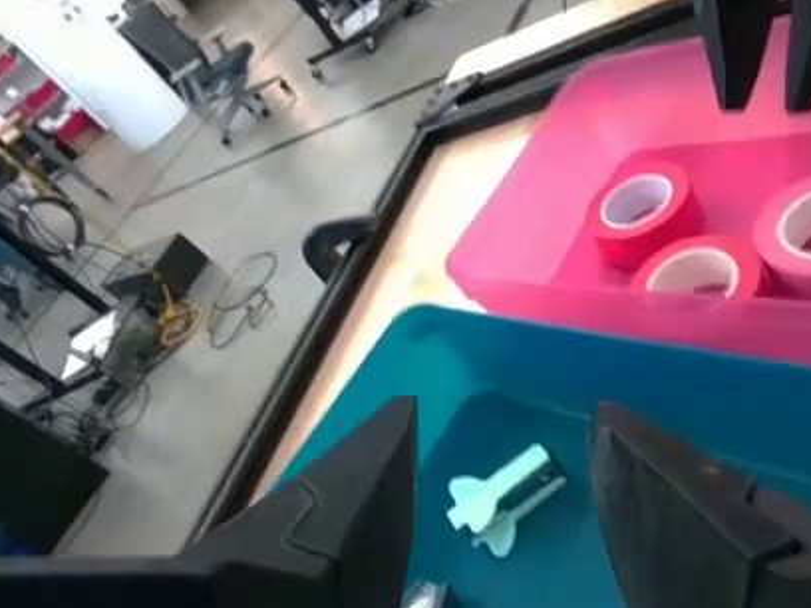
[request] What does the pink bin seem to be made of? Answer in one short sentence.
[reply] It seems to be made of plastic.
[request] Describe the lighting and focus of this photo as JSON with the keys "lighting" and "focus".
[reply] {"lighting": "bright indoor", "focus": "somewhat soft"}
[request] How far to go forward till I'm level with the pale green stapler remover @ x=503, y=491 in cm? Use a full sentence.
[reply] Along the tool axis, the pale green stapler remover @ x=503, y=491 sits beyond the tool tip by 14.5 cm.
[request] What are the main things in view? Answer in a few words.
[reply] Two bins, tape rolls, a pale green object, black gripper fingers, an office chair, cables
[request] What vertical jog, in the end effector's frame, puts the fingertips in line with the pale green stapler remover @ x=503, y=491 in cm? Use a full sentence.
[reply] According to the wrist camera, the pale green stapler remover @ x=503, y=491 sits relative to the claw's center line at 11.6 cm down.
